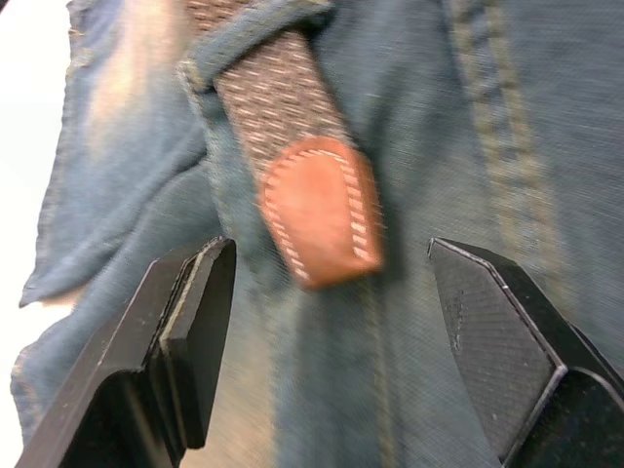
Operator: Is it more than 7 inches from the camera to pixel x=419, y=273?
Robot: No.
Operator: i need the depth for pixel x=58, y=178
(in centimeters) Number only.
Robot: 23.1
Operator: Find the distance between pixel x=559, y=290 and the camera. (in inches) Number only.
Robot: 3.6
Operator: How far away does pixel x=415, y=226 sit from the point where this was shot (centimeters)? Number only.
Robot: 11.1
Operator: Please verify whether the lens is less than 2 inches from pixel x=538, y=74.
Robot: No.
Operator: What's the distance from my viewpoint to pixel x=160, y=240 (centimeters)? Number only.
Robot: 14.4
